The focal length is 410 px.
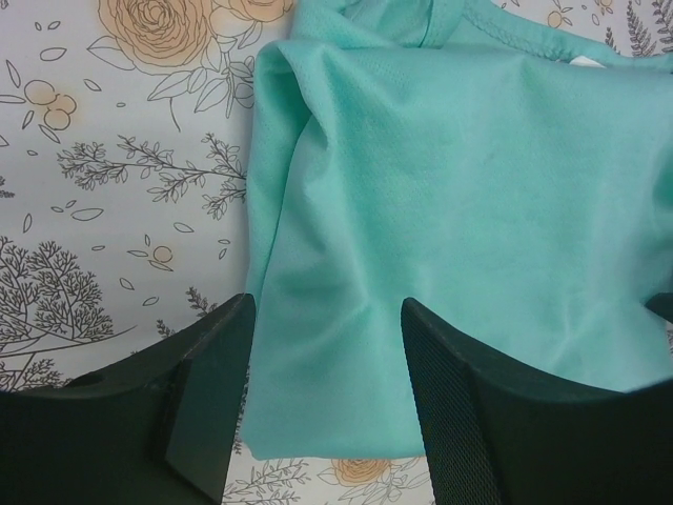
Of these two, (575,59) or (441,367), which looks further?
(575,59)

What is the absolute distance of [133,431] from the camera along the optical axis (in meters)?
0.061

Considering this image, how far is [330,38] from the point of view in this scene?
15.2 cm

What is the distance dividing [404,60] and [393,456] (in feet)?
0.558

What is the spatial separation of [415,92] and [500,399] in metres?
0.126

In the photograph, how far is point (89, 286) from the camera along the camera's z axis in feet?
0.549

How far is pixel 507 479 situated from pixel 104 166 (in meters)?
0.164

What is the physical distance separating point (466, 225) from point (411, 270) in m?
0.036

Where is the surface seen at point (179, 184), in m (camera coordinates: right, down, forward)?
(-0.061, -0.029, 0.169)

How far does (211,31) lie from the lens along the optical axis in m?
0.158

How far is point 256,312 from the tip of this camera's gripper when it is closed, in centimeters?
4.0

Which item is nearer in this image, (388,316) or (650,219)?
(388,316)

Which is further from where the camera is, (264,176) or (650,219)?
(650,219)

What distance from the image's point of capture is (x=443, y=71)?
0.529ft

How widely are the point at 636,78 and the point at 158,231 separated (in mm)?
235

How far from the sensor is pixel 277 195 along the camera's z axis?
0.545 feet

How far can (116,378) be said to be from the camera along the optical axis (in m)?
0.075

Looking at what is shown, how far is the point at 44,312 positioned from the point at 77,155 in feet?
0.213

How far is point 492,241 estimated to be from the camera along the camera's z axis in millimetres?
201

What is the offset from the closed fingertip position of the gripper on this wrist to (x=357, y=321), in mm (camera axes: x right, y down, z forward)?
(13, 9, 22)

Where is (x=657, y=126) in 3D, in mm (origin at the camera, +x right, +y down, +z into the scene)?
(169, -67, 210)

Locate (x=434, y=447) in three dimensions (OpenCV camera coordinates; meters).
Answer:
(0.026, 0.047, 0.100)

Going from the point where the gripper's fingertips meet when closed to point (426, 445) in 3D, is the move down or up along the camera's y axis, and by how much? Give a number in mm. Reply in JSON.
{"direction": "down", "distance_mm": 32}

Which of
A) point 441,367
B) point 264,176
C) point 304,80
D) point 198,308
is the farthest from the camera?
point 198,308

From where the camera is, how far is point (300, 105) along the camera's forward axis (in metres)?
0.157

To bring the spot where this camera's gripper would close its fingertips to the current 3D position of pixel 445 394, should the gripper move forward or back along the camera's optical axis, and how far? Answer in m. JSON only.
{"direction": "back", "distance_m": 0.058}

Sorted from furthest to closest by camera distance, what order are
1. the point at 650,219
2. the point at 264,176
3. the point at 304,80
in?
the point at 650,219 → the point at 264,176 → the point at 304,80
